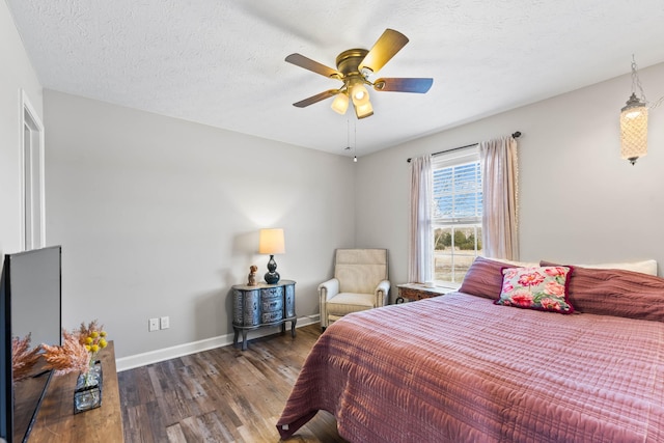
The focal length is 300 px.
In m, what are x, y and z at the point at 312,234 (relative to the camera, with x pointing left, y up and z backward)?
(0.28, -0.19, -4.26)

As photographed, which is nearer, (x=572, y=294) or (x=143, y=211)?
(x=572, y=294)

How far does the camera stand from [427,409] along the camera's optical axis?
1.30m

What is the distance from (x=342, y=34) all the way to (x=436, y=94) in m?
1.20

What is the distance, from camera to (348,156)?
471cm

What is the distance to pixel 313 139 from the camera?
3889mm

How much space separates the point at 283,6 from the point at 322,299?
3023 mm

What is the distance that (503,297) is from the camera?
7.71 feet

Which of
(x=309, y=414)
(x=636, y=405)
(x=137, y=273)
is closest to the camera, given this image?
(x=636, y=405)

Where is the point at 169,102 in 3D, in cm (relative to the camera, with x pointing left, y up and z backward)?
(152, 112, -278)

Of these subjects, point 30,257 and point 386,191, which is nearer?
point 30,257

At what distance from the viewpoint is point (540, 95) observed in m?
2.71

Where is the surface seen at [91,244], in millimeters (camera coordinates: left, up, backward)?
(2179, -207, -2689)

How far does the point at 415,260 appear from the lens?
3756 millimetres

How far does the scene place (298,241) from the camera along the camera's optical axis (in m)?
4.09

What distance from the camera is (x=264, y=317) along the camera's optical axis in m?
3.39

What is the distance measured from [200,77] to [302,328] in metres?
3.14

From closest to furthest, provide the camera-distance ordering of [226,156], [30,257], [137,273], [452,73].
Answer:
[30,257], [452,73], [137,273], [226,156]

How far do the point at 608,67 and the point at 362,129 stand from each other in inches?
84.5

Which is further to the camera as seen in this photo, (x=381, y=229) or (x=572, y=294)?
(x=381, y=229)

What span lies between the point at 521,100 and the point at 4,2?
3680 mm

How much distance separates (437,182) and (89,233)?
3733mm

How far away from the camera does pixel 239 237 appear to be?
3.55 metres
